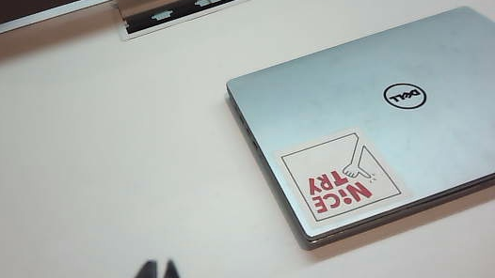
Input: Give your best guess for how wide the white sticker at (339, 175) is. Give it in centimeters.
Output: 8.7 cm
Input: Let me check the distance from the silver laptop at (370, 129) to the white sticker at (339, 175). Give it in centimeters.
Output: 6.6 cm
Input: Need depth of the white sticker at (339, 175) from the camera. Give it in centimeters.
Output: 38.6 cm
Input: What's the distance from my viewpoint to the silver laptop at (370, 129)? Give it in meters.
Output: 0.419 m
